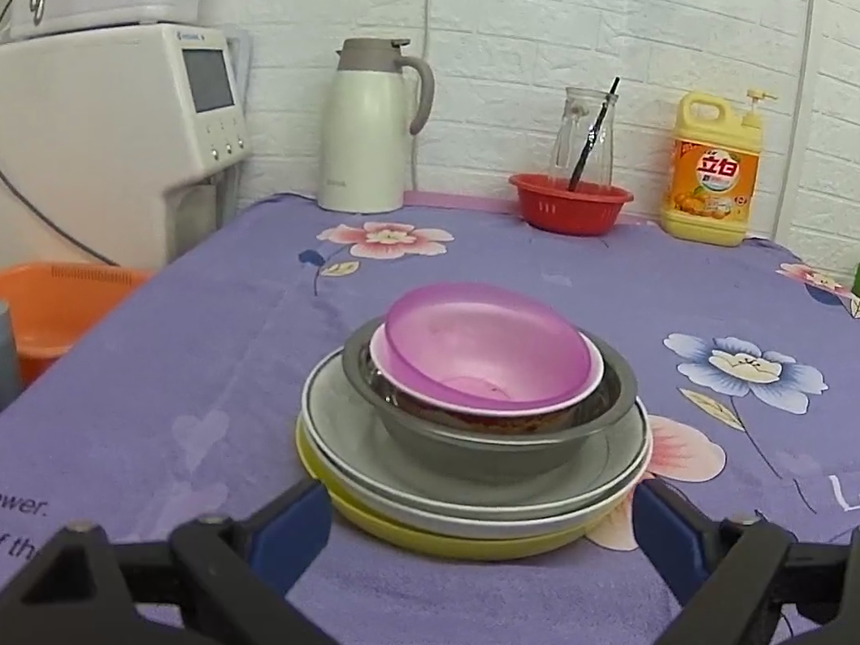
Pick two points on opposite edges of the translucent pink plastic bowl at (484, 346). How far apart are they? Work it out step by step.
True span: about 10.8 cm
Opposite edges: (377, 328), (599, 383)
Apparent span = sqrt((599 - 377)^2 + (383 - 328)^2) = 229 px
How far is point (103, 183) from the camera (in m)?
0.688
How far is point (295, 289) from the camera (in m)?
0.524
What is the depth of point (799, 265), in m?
0.885
